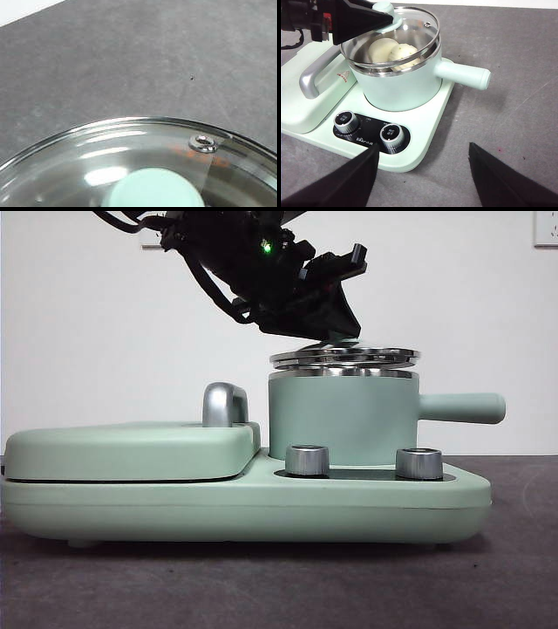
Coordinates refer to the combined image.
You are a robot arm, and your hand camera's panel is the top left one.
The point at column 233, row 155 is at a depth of 6.7 in.
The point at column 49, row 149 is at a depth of 6.9 in.
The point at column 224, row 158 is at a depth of 6.7 in.
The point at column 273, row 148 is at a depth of 15.9 in.
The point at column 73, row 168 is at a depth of 6.7 in.
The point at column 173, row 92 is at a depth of 19.0 in.
